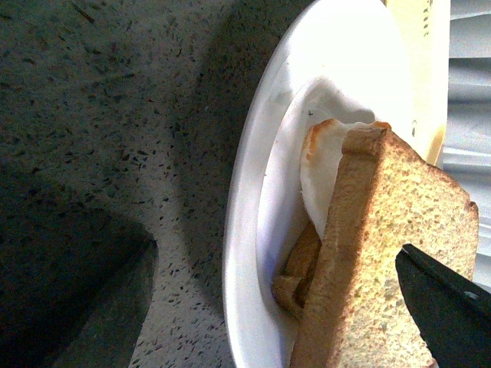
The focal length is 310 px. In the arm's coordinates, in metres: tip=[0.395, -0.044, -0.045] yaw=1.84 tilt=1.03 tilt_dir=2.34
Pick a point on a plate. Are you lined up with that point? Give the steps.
Plate: pixel (254, 192)
Going straight down, the gripper lands at: (205, 238)
Offset right in the image ≈ -0.009 m (measured in the arm's xy plane; from this camera angle, the point appears right of the landing spot)
Offset up in the image ≈ 0.020 m
Image right, in the arm's axes = (cos(yaw), sin(yaw)) = (cos(1.84), sin(1.84)) = (-0.266, 0.964)
Image up, in the arm's axes = (-sin(yaw), cos(yaw)) = (-0.964, -0.266)
Move = offset right * image right + offset up * image up = -0.009 * (-0.266, 0.964) + 0.020 * (-0.964, -0.266) = (-0.017, -0.014) m
Target = tip + move = (0.395, -0.044) + (-0.017, -0.014) = (0.378, -0.058) m
Length of the move = sqrt((-0.017)^2 + (-0.014)^2) = 0.022 m
Lined up (within 0.02 m)? 0.022 >= 0.02, so no
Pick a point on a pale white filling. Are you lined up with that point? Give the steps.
Pale white filling: pixel (322, 169)
Going straight down, the gripper lands at: (205, 238)
Offset right in the image ≈ 0.057 m
Offset up in the image ≈ 0.026 m
Image right, in the arm's axes = (cos(yaw), sin(yaw)) = (cos(1.84), sin(1.84)) = (-0.266, 0.964)
Image up, in the arm's axes = (-sin(yaw), cos(yaw)) = (-0.964, -0.266)
Move = offset right * image right + offset up * image up = 0.057 * (-0.266, 0.964) + 0.026 * (-0.964, -0.266) = (-0.040, 0.048) m
Target = tip + move = (0.395, -0.044) + (-0.040, 0.048) = (0.355, 0.004) m
Length of the move = sqrt((-0.040)^2 + 0.048^2) = 0.062 m
Lined up (within 0.02 m)? 0.062 >= 0.02, so no
